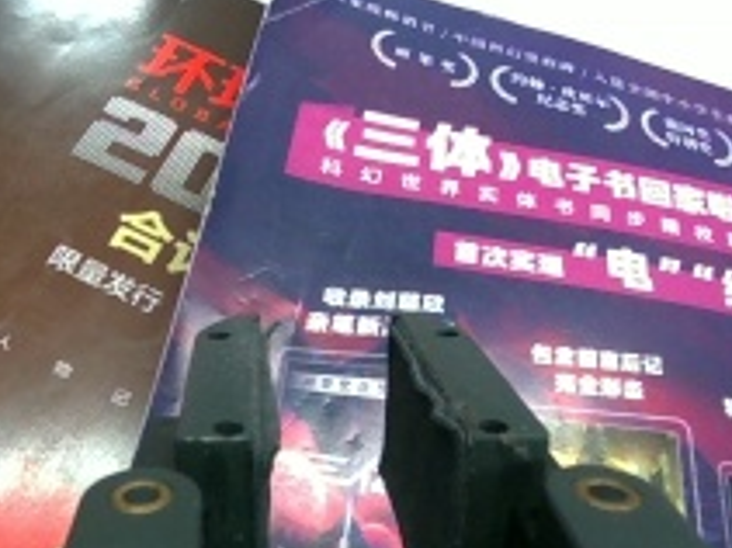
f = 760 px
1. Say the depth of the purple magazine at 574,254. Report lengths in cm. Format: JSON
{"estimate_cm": 18.8}
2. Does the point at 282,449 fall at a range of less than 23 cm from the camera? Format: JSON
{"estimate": true}
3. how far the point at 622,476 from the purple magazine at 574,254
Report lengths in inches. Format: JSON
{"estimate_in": 4.6}
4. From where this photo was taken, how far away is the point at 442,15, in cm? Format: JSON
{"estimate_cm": 22.1}
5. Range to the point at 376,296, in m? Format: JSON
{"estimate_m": 0.164}
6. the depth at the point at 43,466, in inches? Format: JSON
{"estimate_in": 5.0}
